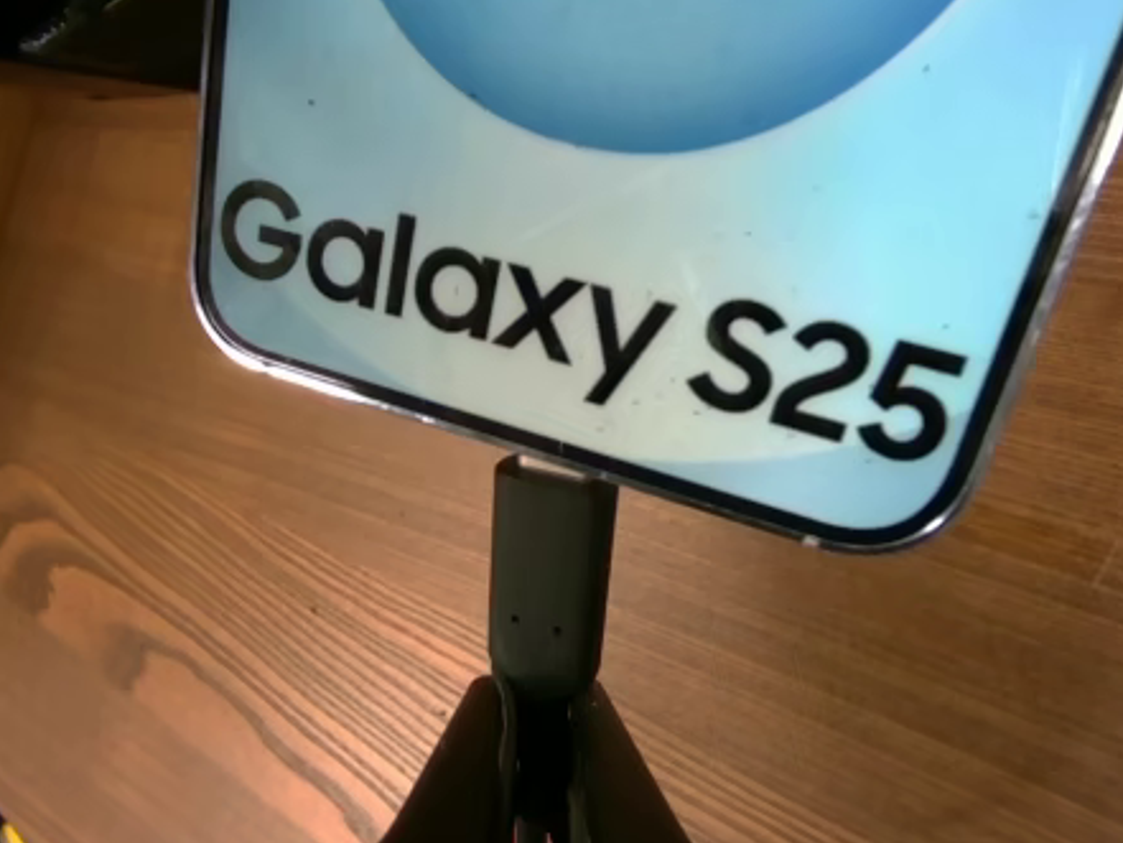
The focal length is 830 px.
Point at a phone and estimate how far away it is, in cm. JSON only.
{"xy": [645, 207], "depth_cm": 6.3}
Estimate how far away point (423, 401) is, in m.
0.071
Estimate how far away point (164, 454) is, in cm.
55.8
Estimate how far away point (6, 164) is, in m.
0.696
